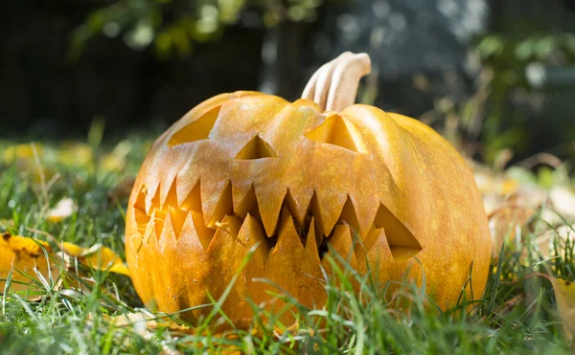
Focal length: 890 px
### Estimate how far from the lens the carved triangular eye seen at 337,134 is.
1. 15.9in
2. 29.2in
2.

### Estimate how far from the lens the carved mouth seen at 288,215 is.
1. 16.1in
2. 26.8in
2.

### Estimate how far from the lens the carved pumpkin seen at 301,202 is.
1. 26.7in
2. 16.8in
1.

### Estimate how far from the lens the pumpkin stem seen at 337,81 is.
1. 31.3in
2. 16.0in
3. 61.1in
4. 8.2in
1.

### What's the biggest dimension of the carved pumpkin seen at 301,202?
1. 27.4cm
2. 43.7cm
1.

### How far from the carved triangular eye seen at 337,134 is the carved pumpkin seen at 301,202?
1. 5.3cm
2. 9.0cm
2.

